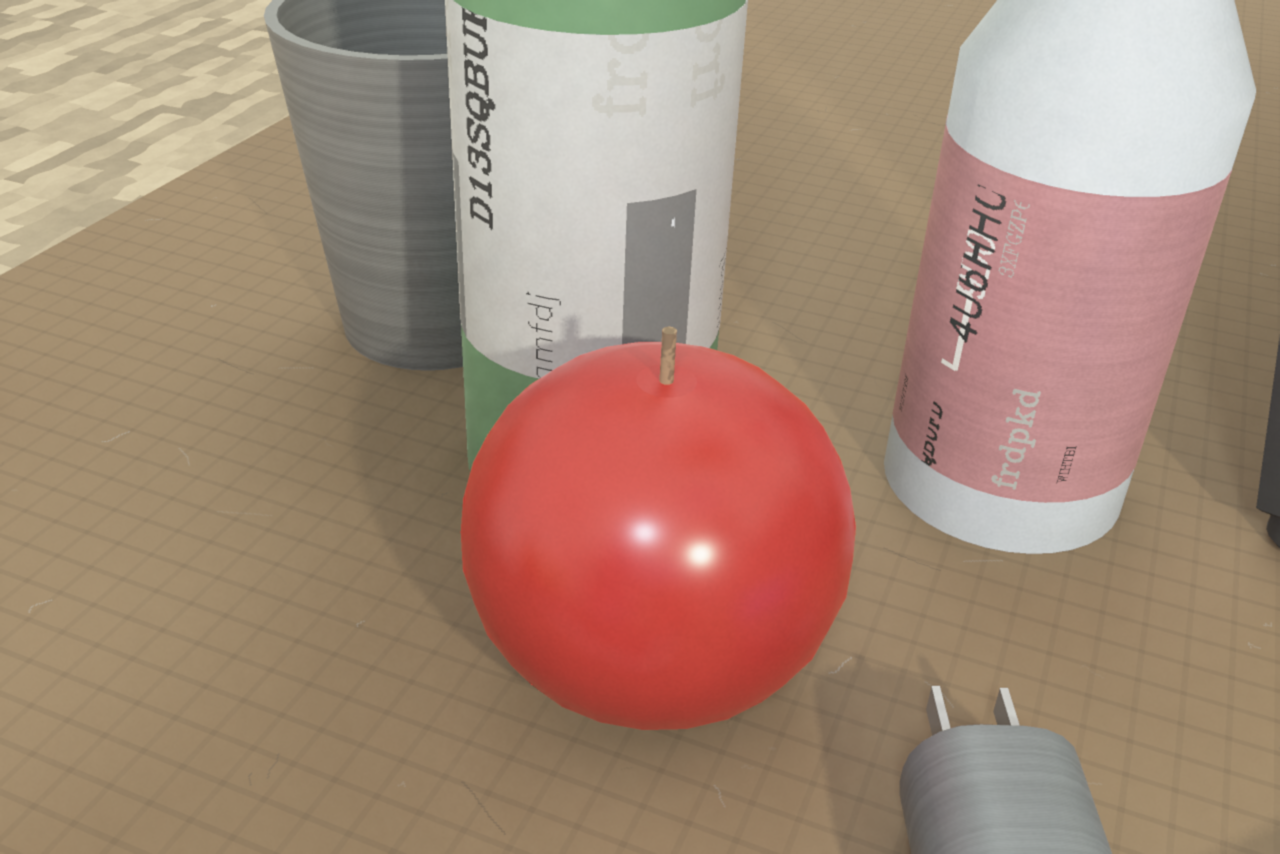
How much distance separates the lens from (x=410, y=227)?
317 mm

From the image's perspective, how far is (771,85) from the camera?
0.54 meters

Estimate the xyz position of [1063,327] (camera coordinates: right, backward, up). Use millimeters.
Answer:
(86, -260, 20)

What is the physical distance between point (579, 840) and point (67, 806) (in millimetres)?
91

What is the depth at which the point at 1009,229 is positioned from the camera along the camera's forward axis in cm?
25.5

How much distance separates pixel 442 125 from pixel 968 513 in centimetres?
15.2

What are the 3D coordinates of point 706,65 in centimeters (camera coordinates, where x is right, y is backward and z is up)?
(1.3, -24.1, 6.8)

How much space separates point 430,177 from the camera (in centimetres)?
30.8

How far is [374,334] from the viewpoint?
34.4 cm

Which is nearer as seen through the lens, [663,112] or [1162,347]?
[663,112]

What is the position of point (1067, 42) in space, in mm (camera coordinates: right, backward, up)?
(79, -237, 71)

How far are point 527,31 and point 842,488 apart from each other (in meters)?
0.10

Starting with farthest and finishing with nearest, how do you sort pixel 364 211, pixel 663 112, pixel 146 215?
pixel 146 215 > pixel 364 211 > pixel 663 112

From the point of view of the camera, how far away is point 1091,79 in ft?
0.77

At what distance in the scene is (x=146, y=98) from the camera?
2.82 metres

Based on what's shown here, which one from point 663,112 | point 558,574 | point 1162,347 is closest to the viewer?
point 558,574

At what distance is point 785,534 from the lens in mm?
212

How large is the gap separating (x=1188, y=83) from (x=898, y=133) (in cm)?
27.2

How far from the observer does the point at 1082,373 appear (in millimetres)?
266

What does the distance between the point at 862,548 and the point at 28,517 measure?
0.19 m

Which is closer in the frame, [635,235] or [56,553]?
[635,235]

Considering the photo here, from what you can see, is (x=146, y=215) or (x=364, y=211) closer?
(x=364, y=211)

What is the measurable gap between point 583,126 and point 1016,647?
0.458 ft
